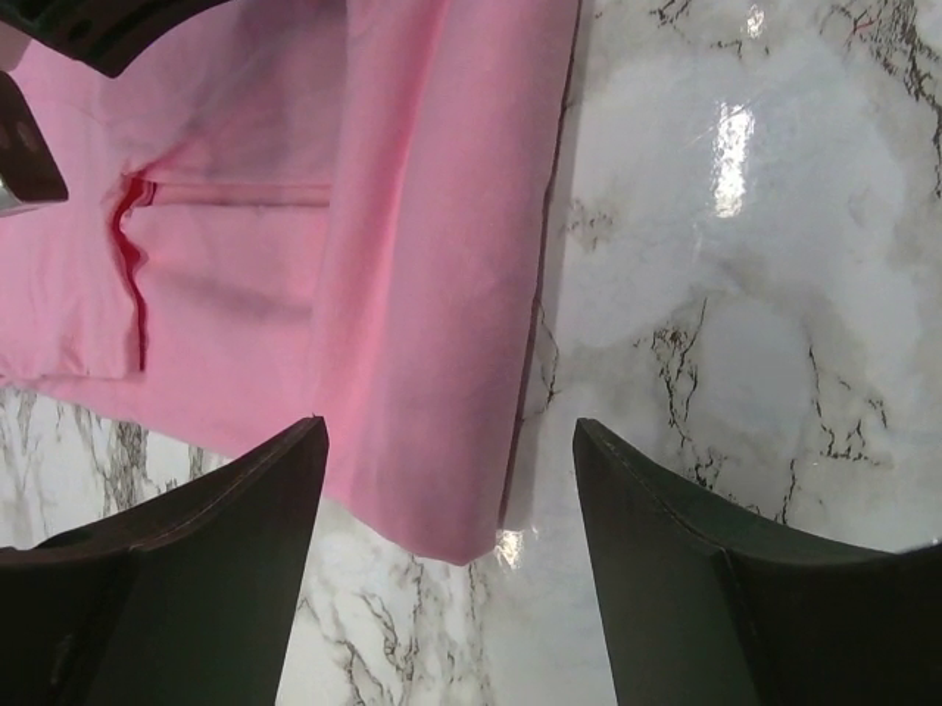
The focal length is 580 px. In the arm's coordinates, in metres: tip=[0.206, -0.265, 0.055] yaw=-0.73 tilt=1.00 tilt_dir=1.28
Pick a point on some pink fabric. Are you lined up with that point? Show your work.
Pink fabric: at (296, 234)
Going straight down, the gripper lands at: (502, 422)
Gap right in the image ≈ -0.099 m
Gap up in the image ≈ 0.069 m
Image right, in the arm's axes = (cos(yaw), sin(yaw)) = (cos(-0.73), sin(-0.73)) = (0.745, -0.667)
Image up, in the arm's axes = (-sin(yaw), cos(yaw)) = (0.667, 0.745)
Move = gap right × image right + gap up × image up = -0.099 × (0.745, -0.667) + 0.069 × (0.667, 0.745) = (-0.028, 0.117) m
Goal = tip + move = (0.206, -0.265) + (-0.028, 0.117) = (0.178, -0.148) m
Distance to move = √((-0.028)² + 0.117²) = 0.120 m
Lined up (within 0.02 m)? 0.120 ≥ 0.02, so no
